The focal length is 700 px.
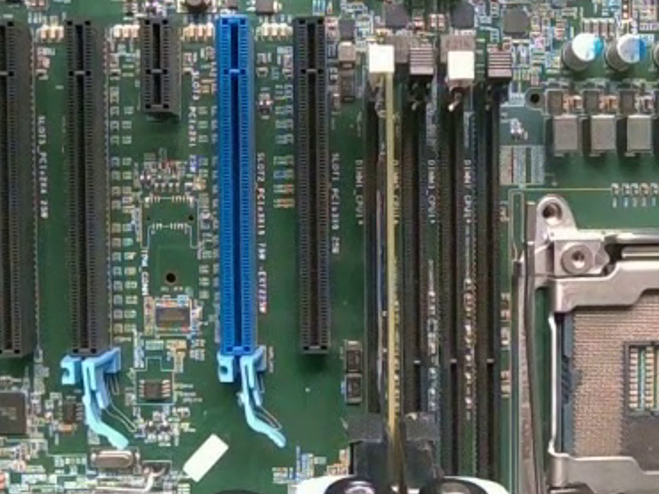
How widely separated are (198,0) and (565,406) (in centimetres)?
15.4

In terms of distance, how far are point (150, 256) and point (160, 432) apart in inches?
1.96

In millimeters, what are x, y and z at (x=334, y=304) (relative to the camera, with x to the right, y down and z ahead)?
(2, 16, 199)

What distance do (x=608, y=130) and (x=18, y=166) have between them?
163mm

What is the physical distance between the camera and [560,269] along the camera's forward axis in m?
0.195

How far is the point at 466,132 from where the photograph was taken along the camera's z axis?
19.5 centimetres

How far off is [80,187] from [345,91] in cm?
7.8

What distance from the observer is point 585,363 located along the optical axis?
0.198m

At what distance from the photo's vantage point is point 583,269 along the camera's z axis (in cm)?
19.4

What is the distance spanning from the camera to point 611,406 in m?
0.198

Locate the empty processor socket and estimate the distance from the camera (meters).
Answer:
(651,372), 0.199 meters

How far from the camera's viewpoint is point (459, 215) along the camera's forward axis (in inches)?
7.73

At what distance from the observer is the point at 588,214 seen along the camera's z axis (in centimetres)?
19.8

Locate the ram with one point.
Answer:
(391,249)

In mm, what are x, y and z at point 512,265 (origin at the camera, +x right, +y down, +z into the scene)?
(52, 5, 198)

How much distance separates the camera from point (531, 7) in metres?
0.195
